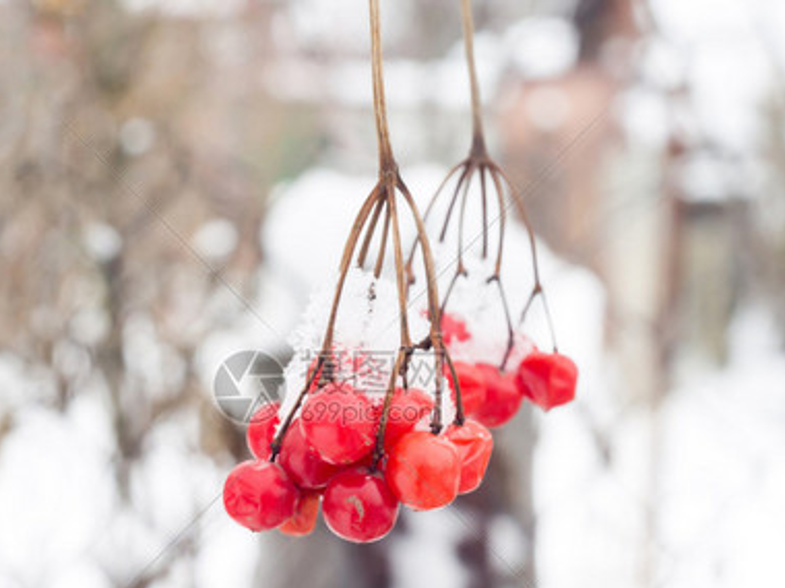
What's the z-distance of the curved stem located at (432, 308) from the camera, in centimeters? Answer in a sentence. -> Along the camera's viewing axis, the curved stem located at (432, 308) is 13 centimeters out.
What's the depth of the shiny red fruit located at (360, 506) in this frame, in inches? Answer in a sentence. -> Looking through the camera, the shiny red fruit located at (360, 506) is about 6 inches away.
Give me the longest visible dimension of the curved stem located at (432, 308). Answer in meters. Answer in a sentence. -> Tip to tip, the curved stem located at (432, 308) measures about 0.03 meters.
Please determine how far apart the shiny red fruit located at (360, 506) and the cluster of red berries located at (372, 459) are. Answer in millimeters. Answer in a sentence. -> The distance from the shiny red fruit located at (360, 506) to the cluster of red berries located at (372, 459) is 8 millimeters.
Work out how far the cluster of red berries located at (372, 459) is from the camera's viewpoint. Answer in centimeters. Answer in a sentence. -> The z-distance from the camera to the cluster of red berries located at (372, 459) is 16 centimeters.
